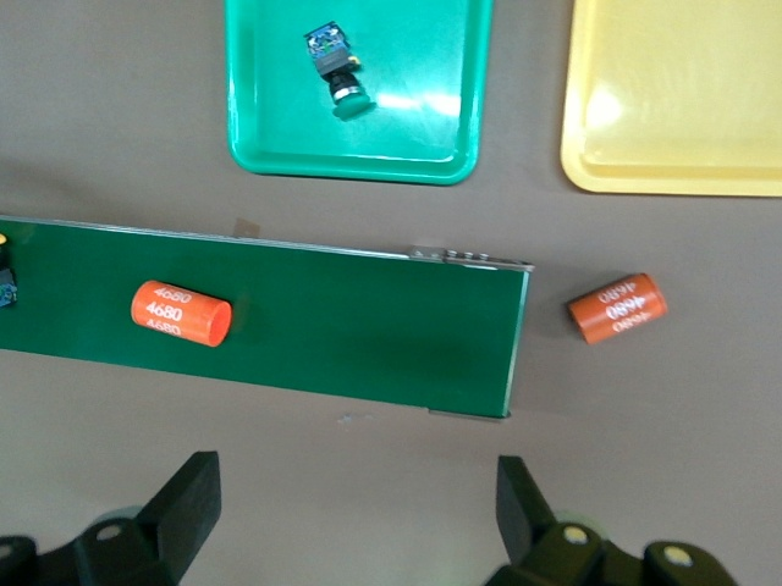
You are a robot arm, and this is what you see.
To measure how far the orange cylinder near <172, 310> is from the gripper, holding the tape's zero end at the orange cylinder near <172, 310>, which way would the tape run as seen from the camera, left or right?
right
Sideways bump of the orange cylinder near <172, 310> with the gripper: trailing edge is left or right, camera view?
right
